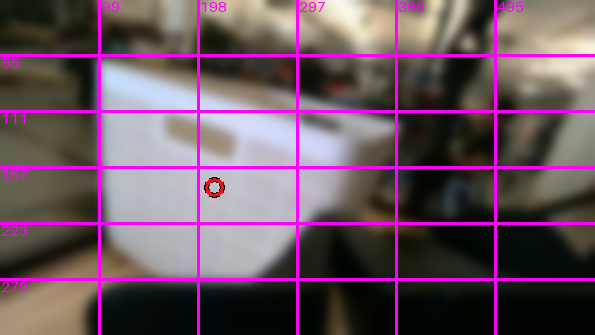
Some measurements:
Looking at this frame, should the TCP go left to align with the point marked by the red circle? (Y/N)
Y
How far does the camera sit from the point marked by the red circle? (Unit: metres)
approx. 0.278 metres
